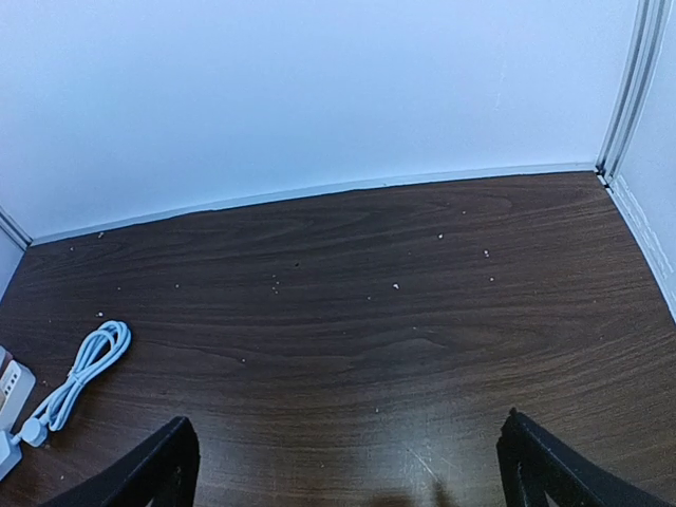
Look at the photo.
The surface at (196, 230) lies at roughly 49.8 cm from the camera.
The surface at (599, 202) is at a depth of 40.7 cm.
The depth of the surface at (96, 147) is 45.0 cm.
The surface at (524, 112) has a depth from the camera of 41.5 cm.
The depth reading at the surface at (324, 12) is 33.2 cm.
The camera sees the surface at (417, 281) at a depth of 38.4 cm.
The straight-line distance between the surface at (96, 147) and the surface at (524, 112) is 62.8 cm.
